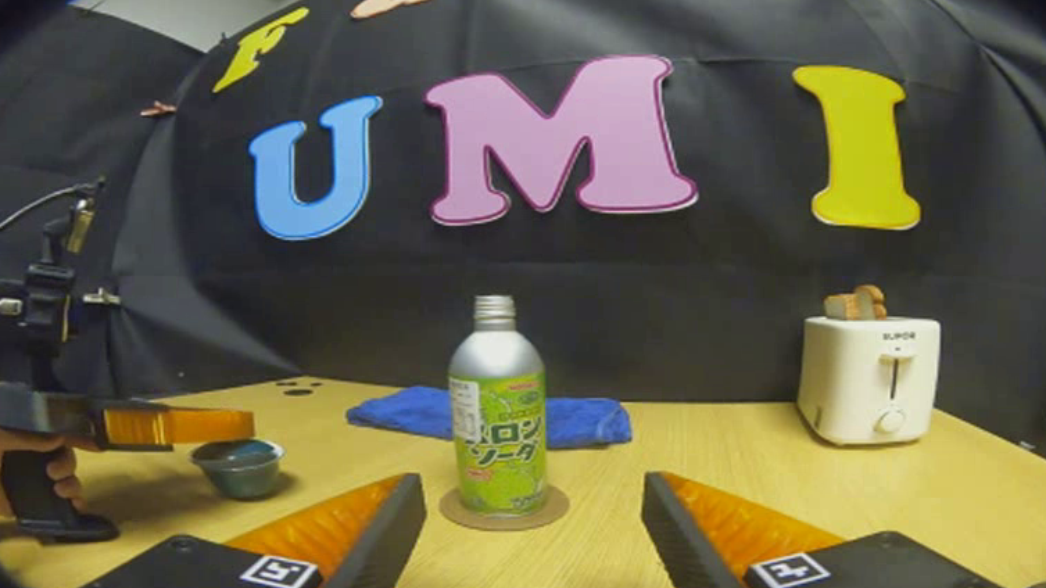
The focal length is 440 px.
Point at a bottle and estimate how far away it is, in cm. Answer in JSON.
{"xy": [497, 366], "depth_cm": 28.3}
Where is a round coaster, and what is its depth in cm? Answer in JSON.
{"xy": [454, 508], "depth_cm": 32.0}
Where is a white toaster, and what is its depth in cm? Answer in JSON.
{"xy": [867, 387], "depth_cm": 34.8}
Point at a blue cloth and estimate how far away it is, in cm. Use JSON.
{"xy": [590, 422], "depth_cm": 50.1}
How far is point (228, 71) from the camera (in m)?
0.65
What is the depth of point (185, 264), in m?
0.65
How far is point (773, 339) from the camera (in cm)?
54.0
